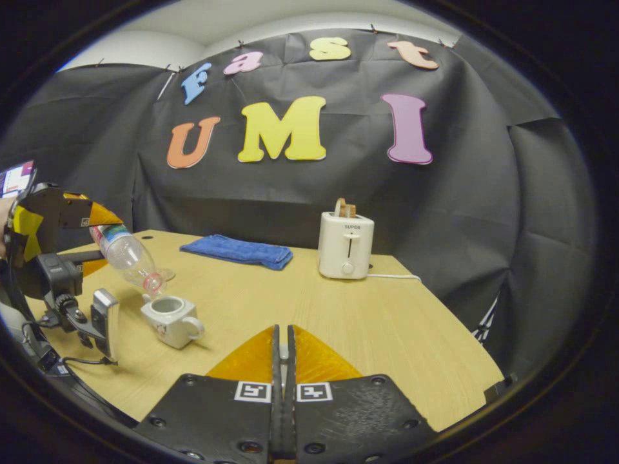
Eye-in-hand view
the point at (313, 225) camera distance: 72.8 cm
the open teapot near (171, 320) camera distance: 17.5 cm
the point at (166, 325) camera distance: 16.8 cm
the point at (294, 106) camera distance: 65.4 cm
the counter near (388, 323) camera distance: 30.2 cm
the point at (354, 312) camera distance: 34.3 cm
